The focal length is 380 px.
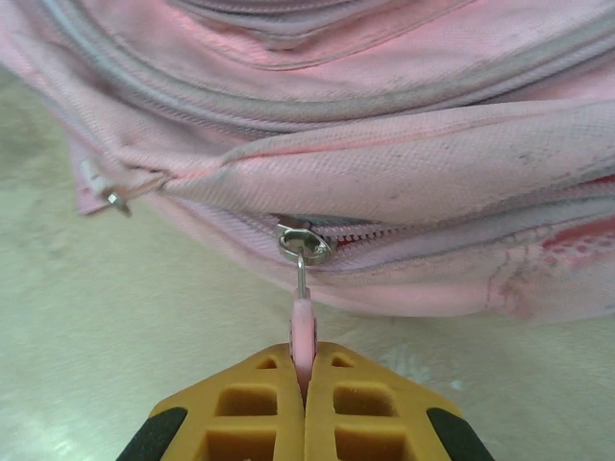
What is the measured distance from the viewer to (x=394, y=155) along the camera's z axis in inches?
2.82

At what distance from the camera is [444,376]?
0.127m

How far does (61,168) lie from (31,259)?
0.139ft

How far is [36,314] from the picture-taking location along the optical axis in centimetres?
14.0

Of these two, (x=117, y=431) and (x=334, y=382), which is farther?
(x=117, y=431)

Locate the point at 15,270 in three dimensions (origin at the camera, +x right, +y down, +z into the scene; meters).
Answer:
(-0.113, 0.017, 0.147)

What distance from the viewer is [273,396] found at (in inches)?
2.77

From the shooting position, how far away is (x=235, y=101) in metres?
0.088

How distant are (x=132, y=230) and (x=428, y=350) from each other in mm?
122

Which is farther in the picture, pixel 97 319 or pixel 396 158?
pixel 97 319

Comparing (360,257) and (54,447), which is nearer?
(360,257)

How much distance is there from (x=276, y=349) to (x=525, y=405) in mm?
90

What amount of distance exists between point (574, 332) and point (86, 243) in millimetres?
185

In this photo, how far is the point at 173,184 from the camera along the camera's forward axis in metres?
0.080

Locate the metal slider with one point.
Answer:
(304, 241)

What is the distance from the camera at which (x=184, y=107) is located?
89 mm

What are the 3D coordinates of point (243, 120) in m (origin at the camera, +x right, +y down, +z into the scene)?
(-0.014, -0.025, 0.089)

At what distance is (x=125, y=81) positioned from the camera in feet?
0.288
